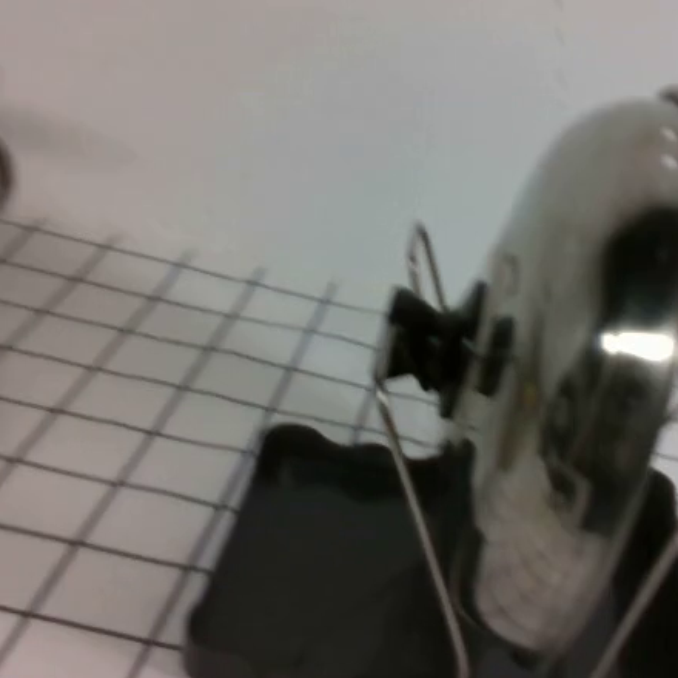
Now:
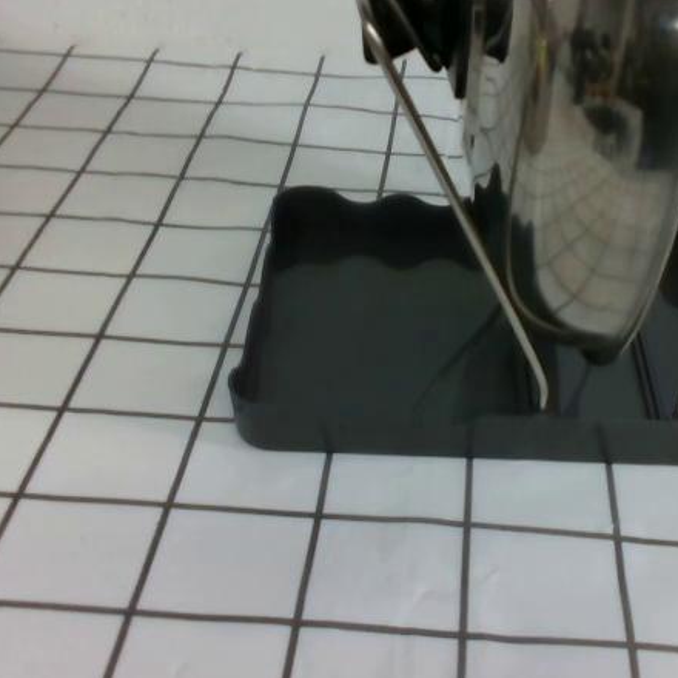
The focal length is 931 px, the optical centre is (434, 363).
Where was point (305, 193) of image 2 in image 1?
[293, 430]
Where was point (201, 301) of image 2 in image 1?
[176, 518]
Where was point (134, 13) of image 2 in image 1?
[174, 222]
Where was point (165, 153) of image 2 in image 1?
[175, 361]
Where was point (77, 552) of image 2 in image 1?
out of view
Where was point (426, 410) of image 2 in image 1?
[355, 666]
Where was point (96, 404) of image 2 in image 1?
[59, 613]
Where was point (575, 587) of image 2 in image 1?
out of view
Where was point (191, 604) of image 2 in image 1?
out of view
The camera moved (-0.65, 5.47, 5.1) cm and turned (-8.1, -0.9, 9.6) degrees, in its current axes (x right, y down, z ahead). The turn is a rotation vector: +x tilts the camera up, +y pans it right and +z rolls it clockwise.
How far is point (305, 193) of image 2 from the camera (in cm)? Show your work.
Same point in image 1: (293, 430)
Lens distortion: small
Corrected for the turn = (293, 430) rotated by (8.1, 0.9, -9.6) degrees = (310, 320)
Disparity in y = 320 - 193 = 127 px
Pixels from centre = 320 - 363 = -43 px
Depth = (focal length * move down - pixels from centre * move ahead) / disparity = (931 * 5.47 - (-43) * 5.1) / 127 = (5092.57 - (-219.3)) / 127 = 5311.87 / 127 = 41.8 cm
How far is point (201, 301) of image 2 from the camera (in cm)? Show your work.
Same point in image 1: (176, 518)
Lens distortion: small
Corrected for the turn = (176, 518) rotated by (8.1, 0.9, -9.6) degrees = (214, 424)
Disparity in y = 424 - 301 = 123 px
Pixels from centre = 424 - 363 = 61 px
Depth = (focal length * move down - pixels from centre * move ahead) / disparity = (931 * 5.47 - 61 * 5.1) / 123 = (5092.57 - 311.1) / 123 = 4781.47 / 123 = 38.9 cm
